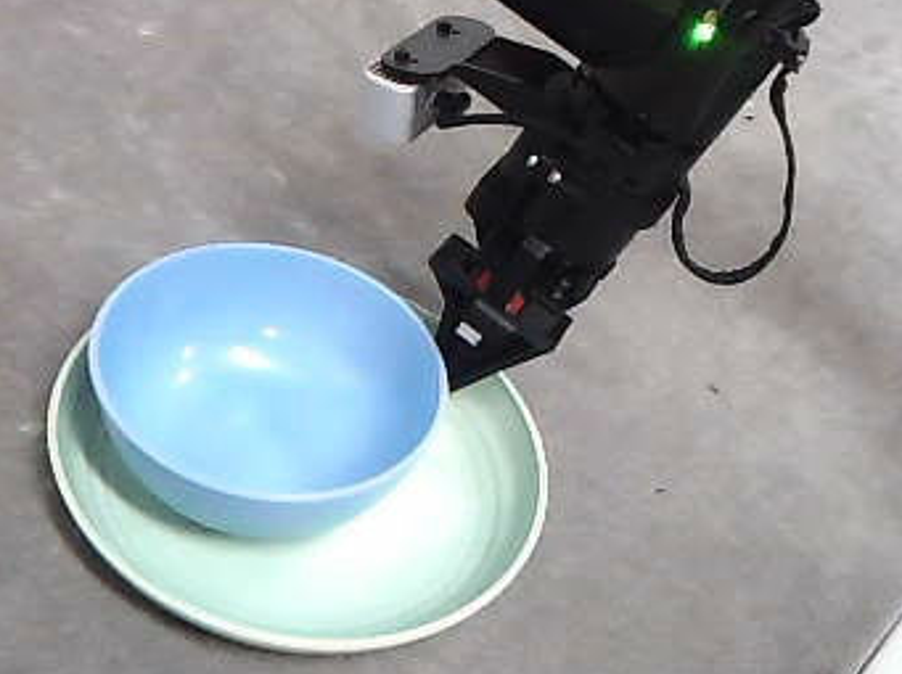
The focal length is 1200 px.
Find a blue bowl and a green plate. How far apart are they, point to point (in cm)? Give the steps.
Blue bowl: pixel (268, 381), depth ≈ 51.2 cm
Green plate: pixel (445, 540), depth ≈ 48.7 cm
Difference in the image plane ≈ 10.0 cm
Depth difference = 51.2 - 48.7 = 2.5 cm
Straight-line distance = √(difference in the image plane² + depth difference²) = √(10.0² + 2.5²) = 10.3 cm
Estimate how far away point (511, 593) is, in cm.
47.9
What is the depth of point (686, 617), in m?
0.49
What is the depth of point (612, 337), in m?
0.59
